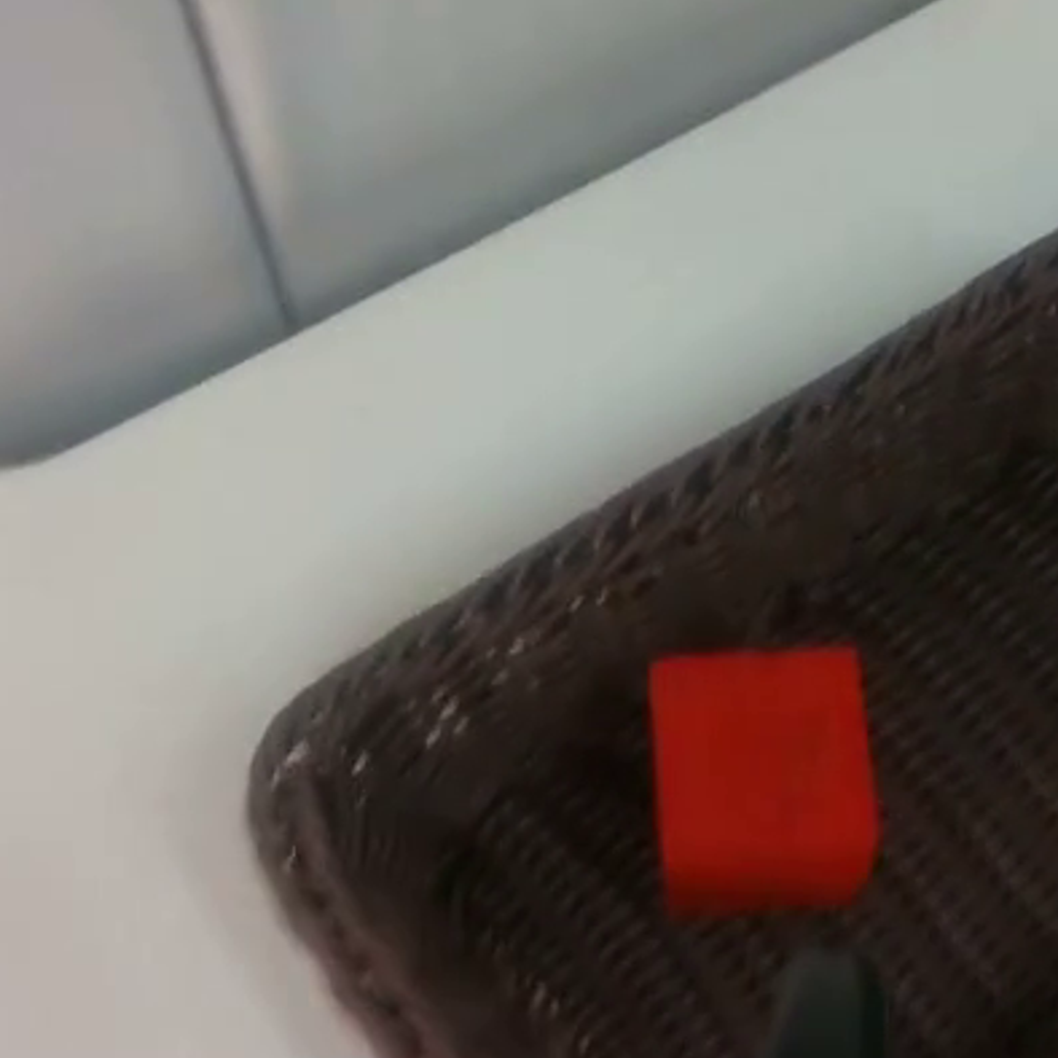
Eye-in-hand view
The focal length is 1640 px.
- Is the red cube at (769, 806) more than 30 mm wide, edge to edge?
- Yes
- Camera distance of the red cube at (769, 806)? Give it in mm.
- 368 mm
